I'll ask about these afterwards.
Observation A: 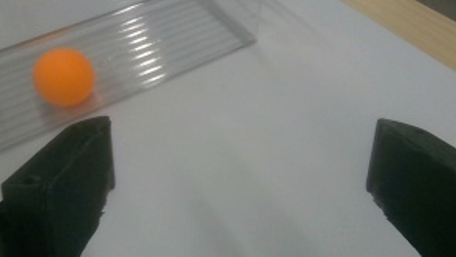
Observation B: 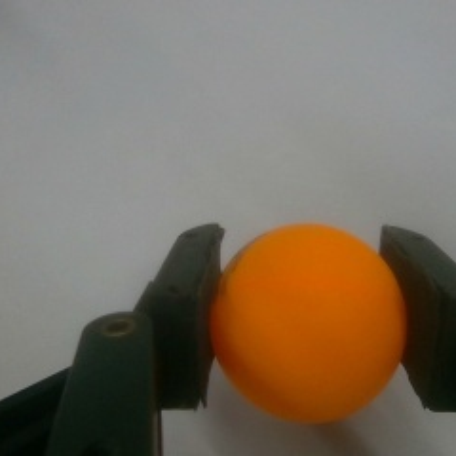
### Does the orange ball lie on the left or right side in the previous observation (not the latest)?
left

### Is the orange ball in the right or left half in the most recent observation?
right

